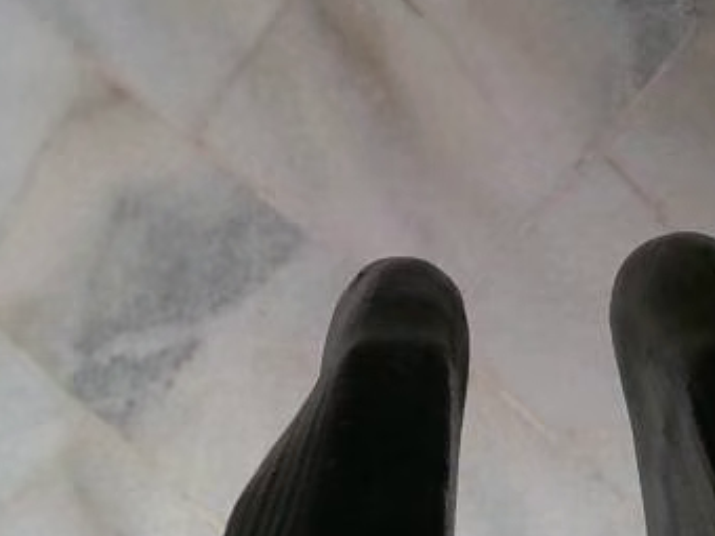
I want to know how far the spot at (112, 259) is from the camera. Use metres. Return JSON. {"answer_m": 0.77}
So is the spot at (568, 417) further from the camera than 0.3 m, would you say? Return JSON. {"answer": true}
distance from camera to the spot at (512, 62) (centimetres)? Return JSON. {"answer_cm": 64}
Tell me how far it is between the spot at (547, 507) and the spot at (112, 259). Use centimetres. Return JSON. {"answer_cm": 42}
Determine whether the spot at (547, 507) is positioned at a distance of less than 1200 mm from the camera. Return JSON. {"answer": true}
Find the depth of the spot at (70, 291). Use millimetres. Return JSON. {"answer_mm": 785}
